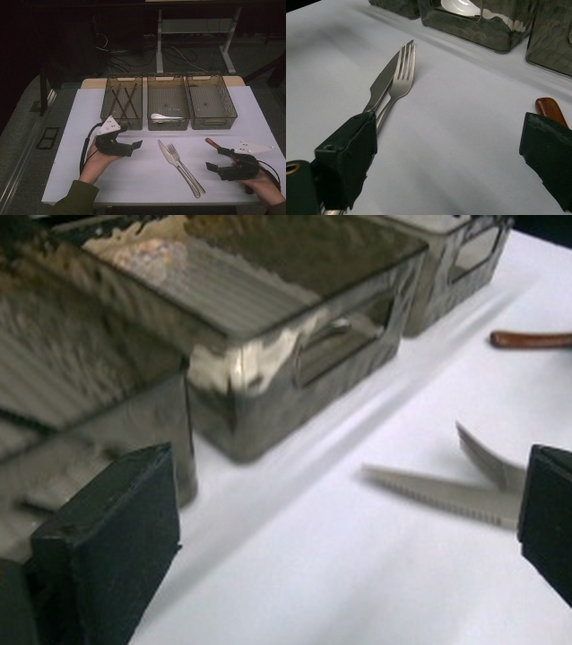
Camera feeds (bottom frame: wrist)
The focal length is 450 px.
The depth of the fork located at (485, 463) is 9 inches.
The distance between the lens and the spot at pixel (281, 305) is 13 inches.
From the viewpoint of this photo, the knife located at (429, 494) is 8 inches away.
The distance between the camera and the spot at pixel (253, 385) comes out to 8 inches.
